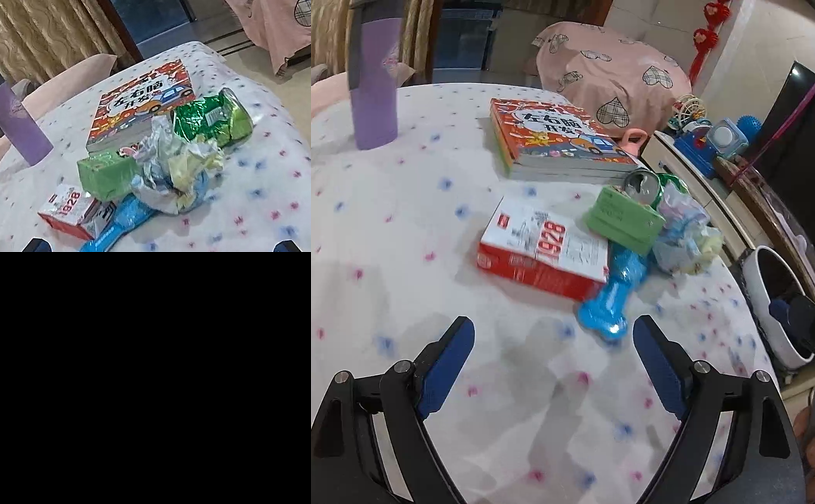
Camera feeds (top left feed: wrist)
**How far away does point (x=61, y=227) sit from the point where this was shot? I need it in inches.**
It's roughly 10.6 inches from the lens.

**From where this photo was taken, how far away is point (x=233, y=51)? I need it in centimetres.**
Roughly 190.6 centimetres.

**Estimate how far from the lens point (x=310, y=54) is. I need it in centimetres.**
It's about 134.6 centimetres away.

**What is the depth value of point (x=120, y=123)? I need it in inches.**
14.6 inches or so.

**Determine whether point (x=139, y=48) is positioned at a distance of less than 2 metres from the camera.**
no

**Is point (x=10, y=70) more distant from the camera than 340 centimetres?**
no

